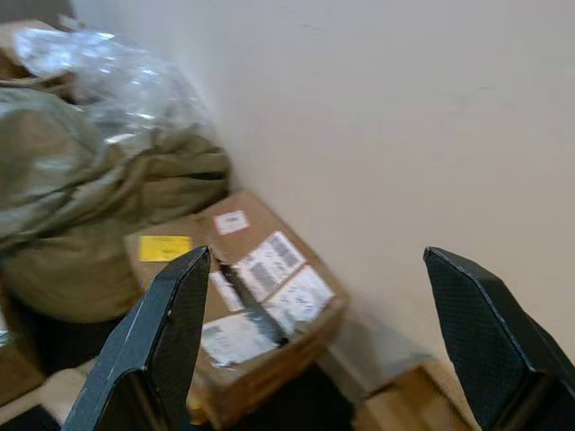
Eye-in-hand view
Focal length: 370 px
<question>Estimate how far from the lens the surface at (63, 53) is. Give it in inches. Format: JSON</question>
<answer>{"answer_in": 40.1}</answer>
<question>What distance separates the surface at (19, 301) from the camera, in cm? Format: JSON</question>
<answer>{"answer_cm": 84.2}</answer>
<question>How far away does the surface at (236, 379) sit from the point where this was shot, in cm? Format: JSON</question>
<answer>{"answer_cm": 57.1}</answer>
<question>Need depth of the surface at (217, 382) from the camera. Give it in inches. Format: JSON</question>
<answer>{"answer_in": 22.2}</answer>
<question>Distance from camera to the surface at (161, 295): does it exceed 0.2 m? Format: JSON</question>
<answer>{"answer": false}</answer>
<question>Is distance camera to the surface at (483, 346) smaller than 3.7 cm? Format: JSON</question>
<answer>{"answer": false}</answer>
